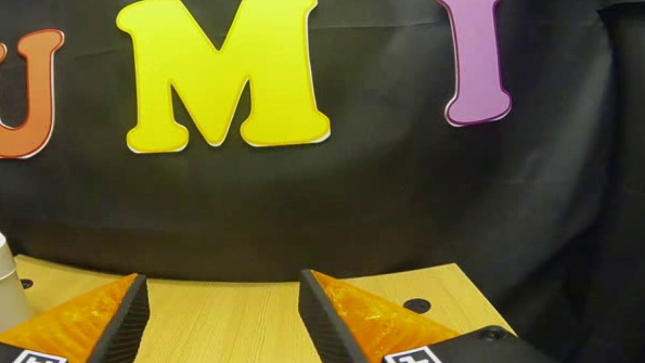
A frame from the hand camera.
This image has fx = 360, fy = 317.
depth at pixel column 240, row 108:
21 in
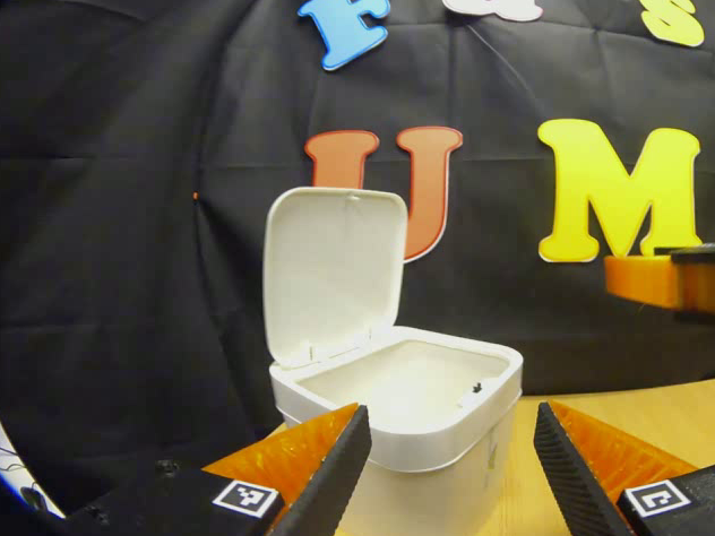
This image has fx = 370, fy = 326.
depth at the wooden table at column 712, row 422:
14 in
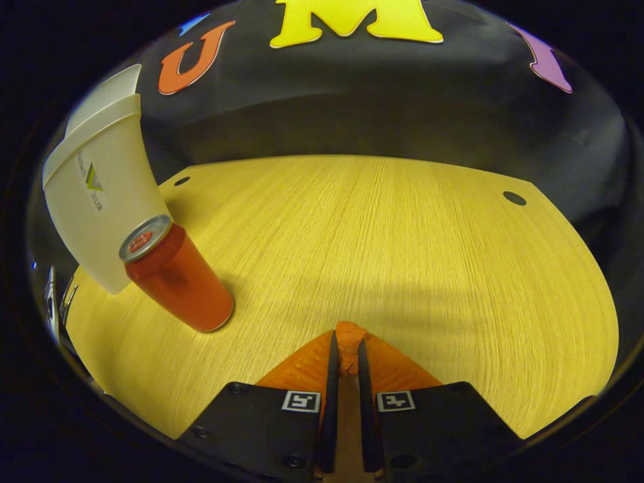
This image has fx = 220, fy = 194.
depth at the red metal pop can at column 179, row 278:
5 in
